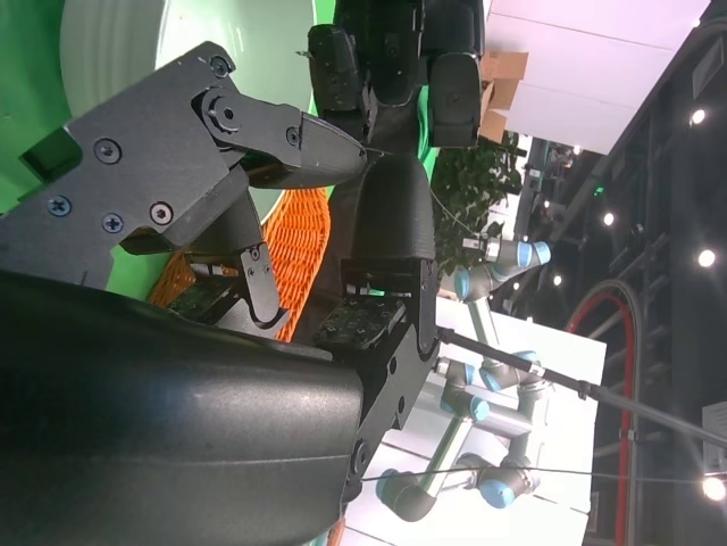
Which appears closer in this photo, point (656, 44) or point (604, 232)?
point (656, 44)

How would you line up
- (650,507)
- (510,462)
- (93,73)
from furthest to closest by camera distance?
(650,507) → (510,462) → (93,73)

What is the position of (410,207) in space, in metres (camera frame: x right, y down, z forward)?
(0.015, -0.023, 0.160)

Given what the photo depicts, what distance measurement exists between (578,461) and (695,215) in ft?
9.756

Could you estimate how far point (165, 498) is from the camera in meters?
0.066

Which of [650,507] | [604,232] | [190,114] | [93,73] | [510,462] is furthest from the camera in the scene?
[604,232]

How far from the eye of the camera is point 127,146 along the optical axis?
0.304ft

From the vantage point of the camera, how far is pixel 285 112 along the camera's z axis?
127mm

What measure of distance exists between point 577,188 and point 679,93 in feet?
4.853

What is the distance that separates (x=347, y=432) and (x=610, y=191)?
246.64 inches

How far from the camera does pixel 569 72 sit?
88.32 inches

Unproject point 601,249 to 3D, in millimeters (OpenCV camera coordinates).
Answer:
(2938, -282, 5551)

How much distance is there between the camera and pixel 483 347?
0.963m

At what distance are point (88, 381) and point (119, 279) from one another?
1.022 ft

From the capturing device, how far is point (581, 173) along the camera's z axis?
18.100 ft

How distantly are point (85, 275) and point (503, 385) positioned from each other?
1.786m

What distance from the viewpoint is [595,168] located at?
17.986ft

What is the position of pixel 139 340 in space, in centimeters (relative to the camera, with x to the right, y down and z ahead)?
(-3.7, 1.1, 7.0)

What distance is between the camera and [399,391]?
5.29 inches

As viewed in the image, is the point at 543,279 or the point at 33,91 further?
the point at 543,279

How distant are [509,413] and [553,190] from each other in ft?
14.967

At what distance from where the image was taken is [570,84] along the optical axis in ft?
7.569

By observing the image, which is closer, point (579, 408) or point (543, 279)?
point (579, 408)
